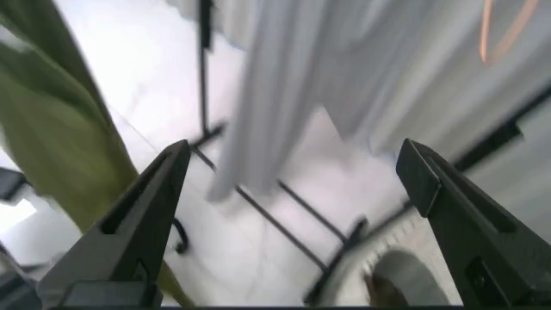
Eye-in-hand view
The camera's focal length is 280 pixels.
What's the depth of the spot at x=510, y=67 in this frame? Answer: Relative to the camera, the spot at x=510, y=67 sits at a depth of 0.878m.
Estimate the distance between the camera and the spot at x=402, y=119. Answer: The z-distance from the camera to the spot at x=402, y=119 is 1.183m.
Farther one, the spot at x=545, y=178 or the spot at x=434, y=269? Answer: Looking at the spot at x=545, y=178 and the spot at x=434, y=269, the one further back is the spot at x=545, y=178.
What is the direct line distance between the spot at x=545, y=178 and the spot at x=245, y=225? Answer: The 3D distance between the spot at x=545, y=178 and the spot at x=245, y=225 comes to 1.065m.
Ranking the spot at x=396, y=105 and the spot at x=245, y=225 by distance from the camera, which comes out farther? Answer: Of the pair the spot at x=396, y=105 and the spot at x=245, y=225, the one farther out is the spot at x=396, y=105.
